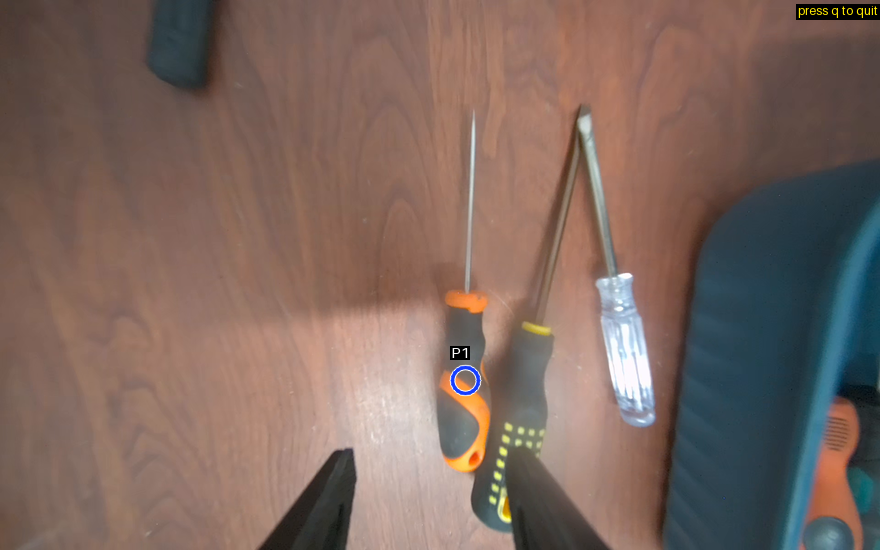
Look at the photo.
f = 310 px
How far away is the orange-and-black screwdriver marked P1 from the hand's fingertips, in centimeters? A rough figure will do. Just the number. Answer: 5
